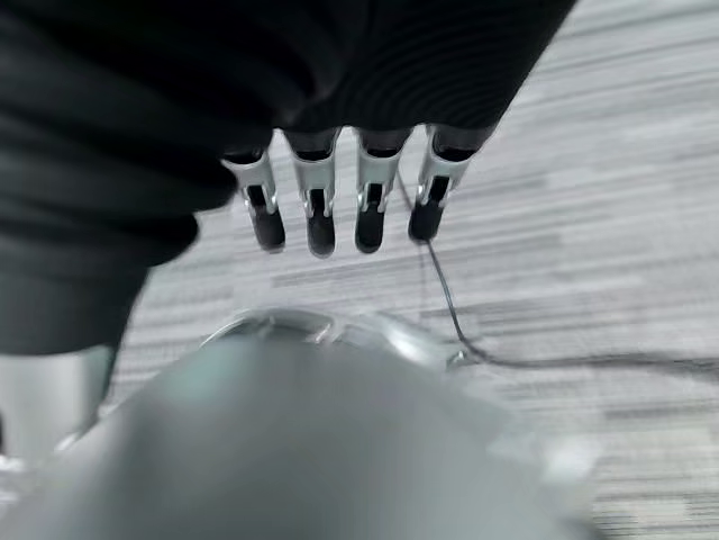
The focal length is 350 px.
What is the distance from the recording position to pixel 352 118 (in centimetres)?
8.4

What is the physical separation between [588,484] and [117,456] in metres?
0.479

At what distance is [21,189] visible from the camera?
0.227 ft

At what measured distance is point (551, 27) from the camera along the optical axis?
0.066 metres

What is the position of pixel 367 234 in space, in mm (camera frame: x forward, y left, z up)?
(184, -13, 27)

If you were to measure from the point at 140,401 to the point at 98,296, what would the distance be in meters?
0.155

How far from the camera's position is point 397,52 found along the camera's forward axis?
63 millimetres

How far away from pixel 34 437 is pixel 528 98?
2.302 feet

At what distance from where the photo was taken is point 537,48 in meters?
0.069

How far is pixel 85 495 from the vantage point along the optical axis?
0.554ft

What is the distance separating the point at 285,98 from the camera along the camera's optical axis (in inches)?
2.44

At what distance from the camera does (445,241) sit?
0.553m

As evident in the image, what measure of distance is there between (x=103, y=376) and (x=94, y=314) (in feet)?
0.335

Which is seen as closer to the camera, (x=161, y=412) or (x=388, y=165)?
(x=388, y=165)

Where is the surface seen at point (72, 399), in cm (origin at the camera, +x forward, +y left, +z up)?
(16.5, 12.5, -5.2)

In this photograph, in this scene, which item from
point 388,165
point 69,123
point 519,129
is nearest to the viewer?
point 69,123

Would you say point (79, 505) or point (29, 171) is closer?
point (29, 171)

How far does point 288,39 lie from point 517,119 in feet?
2.061

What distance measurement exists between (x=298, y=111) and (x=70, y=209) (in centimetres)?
4.9

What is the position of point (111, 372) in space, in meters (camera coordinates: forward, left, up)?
(0.175, 0.114, -0.042)

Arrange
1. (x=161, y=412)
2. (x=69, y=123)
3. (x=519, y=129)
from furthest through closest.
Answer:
(x=519, y=129), (x=161, y=412), (x=69, y=123)

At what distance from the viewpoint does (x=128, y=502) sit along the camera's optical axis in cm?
16.5

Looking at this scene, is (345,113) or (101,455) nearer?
(345,113)
